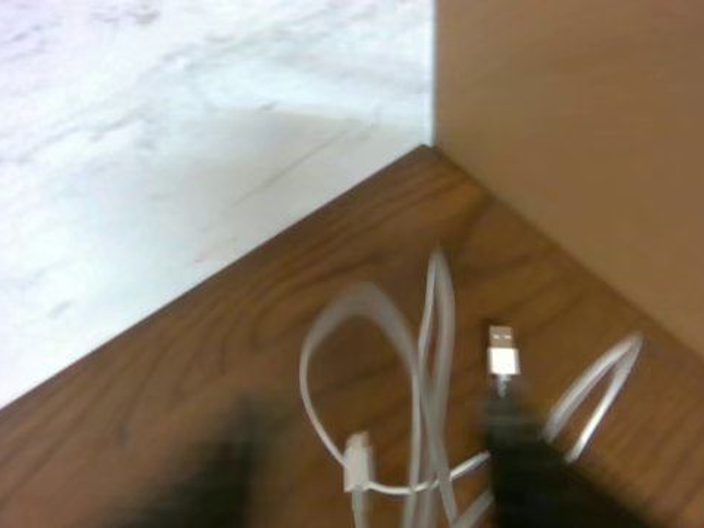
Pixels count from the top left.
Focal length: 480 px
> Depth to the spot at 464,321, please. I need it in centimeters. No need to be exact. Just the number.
28
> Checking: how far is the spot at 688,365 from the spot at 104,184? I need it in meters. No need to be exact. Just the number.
0.31
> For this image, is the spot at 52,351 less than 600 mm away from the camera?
yes
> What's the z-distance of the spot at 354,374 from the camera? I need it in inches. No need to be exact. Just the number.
10
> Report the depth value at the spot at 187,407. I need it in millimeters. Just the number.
267
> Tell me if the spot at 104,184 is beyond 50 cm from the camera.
no
